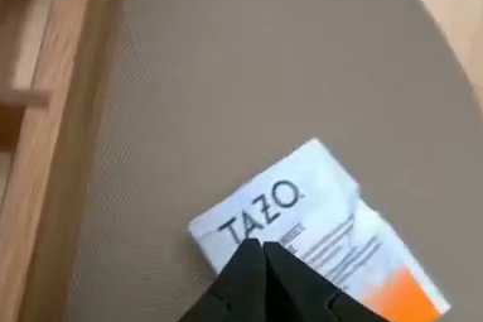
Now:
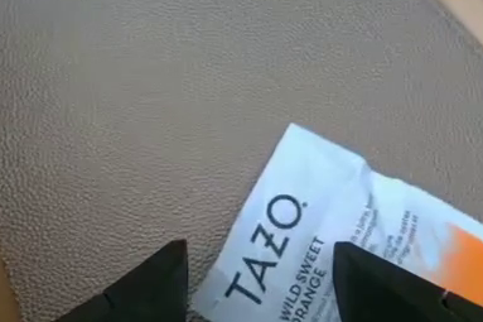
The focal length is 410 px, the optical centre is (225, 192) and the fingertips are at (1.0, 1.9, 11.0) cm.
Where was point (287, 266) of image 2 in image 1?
[270, 233]
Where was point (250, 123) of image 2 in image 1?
[289, 123]
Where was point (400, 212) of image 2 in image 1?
[369, 234]
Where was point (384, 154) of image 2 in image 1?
[374, 190]
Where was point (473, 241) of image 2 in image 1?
[415, 282]
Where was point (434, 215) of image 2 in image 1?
[393, 249]
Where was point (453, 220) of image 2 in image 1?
[405, 260]
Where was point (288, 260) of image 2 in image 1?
[273, 229]
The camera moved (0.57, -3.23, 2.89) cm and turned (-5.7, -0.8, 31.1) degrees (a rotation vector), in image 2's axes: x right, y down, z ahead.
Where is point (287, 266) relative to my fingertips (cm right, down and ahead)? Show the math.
In image 1: (270, 233)
Lens distortion: small
With the camera's turn undone = (270, 233) rotated by (5.7, 0.8, -31.1) degrees = (279, 163)
Shift in y = 163 − 266 = -103 px
Pixels from centre = 163 − 192 = -29 px
Depth = (focal length × move down − pixels from centre × move ahead) / shift = (410 × (-3.23) − (-29) × 2.89) / (-103) = (-1324.3 − (-83.81)) / (-103) = -1240.49 / (-103) = 12.0 cm
Right of the camera = (x − centre x) × depth / focal length = (287 − 225) × 12.0 / 410 = 1.8 cm
Down from the camera = (y − centre y) × depth / focal length = (266 − 192) × 12.0 / 410 = 2.2 cm
From the fingertips = (right, down, depth) − fingertips = (1.8, 2.2, 12.0) − (1.0, 1.9, 11.0) = (0.8, 0.3, 1.0) cm
Between the fingers? maybe
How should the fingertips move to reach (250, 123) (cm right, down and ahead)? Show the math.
In image 1: (289, 123)
Lens distortion: small
With the camera's turn undone = (289, 123) rotated by (5.7, 0.8, -31.1) degrees = (239, 56)
Shift in y = 56 − 123 = -67 px
Pixels from centre = 56 − 192 = -136 px
Depth = (focal length × move down − pixels from centre × move ahead) / shift = (410 × (-3.23) − (-136) × 2.89) / (-67) = (-1324.3 − (-393.04)) / (-67) = -931.26 / (-67) = 13.9 cm
Right of the camera = (x − centre x) × depth / focal length = (250 − 225) × 13.9 / 410 = 0.8 cm
Down from the camera = (y − centre y) × depth / focal length = (123 − 192) × 13.9 / 410 = -2.3 cm
From the fingertips = (right, down, depth) − fingertips = (0.8, -2.3, 13.9) − (1.0, 1.9, 11.0) = (-0.2, -4.2, 2.9) cm
Between the fingers? no
